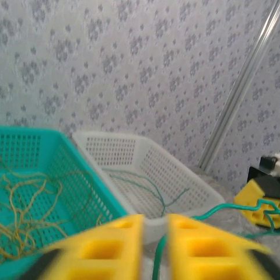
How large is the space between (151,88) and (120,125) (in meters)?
0.143

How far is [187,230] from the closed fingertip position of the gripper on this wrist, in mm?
22

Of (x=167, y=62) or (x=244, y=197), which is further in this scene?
(x=167, y=62)

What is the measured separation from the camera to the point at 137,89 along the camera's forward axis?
2.166 ft

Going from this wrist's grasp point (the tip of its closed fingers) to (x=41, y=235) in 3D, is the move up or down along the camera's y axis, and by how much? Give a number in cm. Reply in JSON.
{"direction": "down", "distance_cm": 12.9}

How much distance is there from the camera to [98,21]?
522mm

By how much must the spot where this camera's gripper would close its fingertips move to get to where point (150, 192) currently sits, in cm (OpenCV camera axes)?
(2.4, 11.1, 54.0)

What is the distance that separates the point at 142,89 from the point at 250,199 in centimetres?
46.5

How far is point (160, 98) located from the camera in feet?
2.350

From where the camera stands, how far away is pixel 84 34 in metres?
0.520

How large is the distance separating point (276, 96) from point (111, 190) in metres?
0.685

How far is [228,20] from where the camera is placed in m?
0.714

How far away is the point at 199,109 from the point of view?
83.6cm

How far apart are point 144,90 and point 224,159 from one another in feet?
1.555

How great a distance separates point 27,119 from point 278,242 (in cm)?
73.6

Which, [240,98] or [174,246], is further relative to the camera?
[240,98]

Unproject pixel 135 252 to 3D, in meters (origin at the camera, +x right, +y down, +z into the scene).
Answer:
(-0.001, 0.031, 0.063)

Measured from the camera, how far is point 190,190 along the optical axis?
0.581 m

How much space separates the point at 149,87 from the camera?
67.8cm

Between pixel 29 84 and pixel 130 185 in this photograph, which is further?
pixel 130 185

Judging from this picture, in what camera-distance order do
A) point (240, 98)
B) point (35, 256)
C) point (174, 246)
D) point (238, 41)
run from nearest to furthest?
point (174, 246) → point (35, 256) → point (238, 41) → point (240, 98)

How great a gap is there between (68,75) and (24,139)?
17.8cm

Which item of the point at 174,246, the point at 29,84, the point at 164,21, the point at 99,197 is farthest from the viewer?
the point at 164,21

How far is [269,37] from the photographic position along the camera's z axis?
797 mm

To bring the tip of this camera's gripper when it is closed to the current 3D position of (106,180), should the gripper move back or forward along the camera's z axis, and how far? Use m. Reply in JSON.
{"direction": "forward", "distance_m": 0.346}

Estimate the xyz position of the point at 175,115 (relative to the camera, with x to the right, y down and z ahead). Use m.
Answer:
(0.122, -0.085, 0.785)

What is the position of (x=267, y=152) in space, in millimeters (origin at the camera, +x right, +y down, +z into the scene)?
(455, 45, 790)
